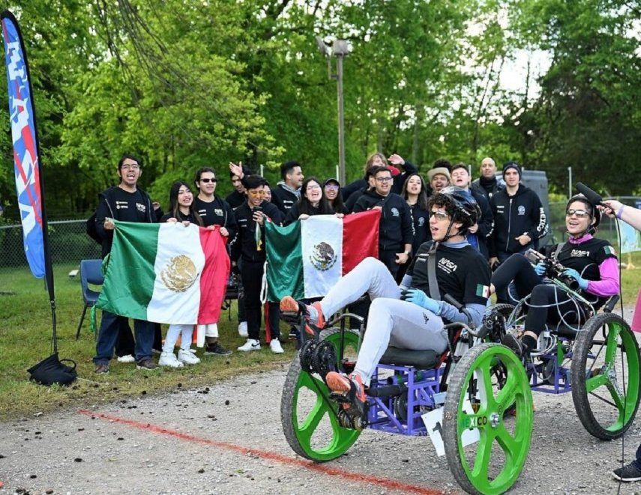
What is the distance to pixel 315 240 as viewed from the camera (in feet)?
32.7

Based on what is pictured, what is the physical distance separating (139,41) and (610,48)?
76.5ft

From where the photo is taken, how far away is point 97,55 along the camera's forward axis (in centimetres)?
2005

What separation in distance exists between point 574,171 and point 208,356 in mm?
30583

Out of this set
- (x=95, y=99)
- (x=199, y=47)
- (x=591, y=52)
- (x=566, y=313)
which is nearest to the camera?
(x=566, y=313)

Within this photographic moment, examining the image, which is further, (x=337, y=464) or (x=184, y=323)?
(x=184, y=323)

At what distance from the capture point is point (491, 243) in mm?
10453

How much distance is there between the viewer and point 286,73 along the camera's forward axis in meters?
26.6

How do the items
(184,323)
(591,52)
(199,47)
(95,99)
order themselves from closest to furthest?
1. (184,323)
2. (199,47)
3. (95,99)
4. (591,52)

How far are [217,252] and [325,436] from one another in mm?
3771

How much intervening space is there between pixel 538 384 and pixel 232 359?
409 cm

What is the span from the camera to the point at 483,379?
4.58 m

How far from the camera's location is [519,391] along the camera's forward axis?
16.0ft

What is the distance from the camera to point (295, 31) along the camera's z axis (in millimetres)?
26078

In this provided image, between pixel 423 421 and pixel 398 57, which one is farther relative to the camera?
pixel 398 57

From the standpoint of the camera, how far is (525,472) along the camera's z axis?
4.98 metres

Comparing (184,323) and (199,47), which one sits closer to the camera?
(184,323)

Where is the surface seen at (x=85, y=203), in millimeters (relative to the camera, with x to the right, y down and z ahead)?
(-12472, -2351, 43156)

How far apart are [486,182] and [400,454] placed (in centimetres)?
713

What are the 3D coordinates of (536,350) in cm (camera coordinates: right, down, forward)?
(152, 73, 572)

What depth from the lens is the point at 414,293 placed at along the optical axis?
4758mm

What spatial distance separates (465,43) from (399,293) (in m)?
43.8

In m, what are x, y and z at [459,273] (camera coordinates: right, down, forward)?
(0.88, 0.17, 5.18)
